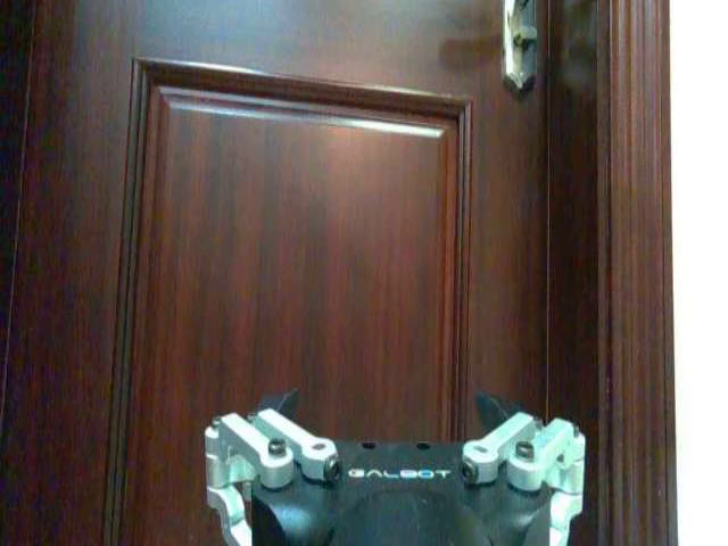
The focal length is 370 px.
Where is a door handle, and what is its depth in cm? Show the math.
Location: (514, 39)
Opposite edges: (503, 46), (536, 46)
Span in the image = 536 - 503 = 33 px
True span ≈ 4.7 cm
Distance from the camera = focal length · true span / span in the image = 370 · 4.7 / 33 = 52.7 cm
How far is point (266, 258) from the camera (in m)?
0.487
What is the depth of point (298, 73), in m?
0.502
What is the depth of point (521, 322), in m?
0.524
